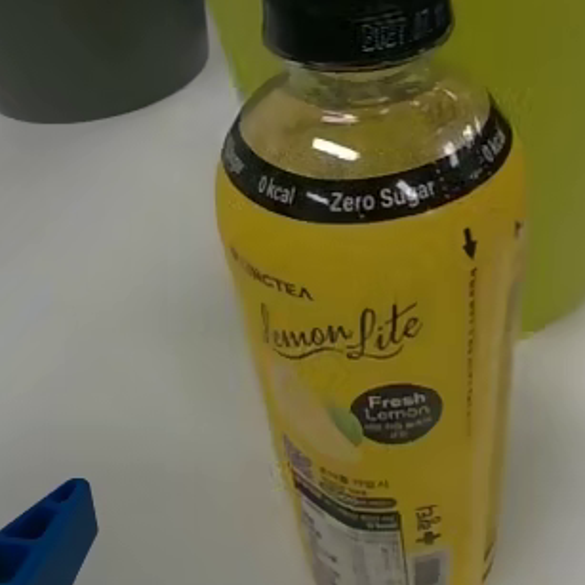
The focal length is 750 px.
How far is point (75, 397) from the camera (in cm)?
30.9
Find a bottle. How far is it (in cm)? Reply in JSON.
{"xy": [372, 229], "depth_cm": 12.3}
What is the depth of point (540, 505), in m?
0.261
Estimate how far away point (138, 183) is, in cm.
42.2
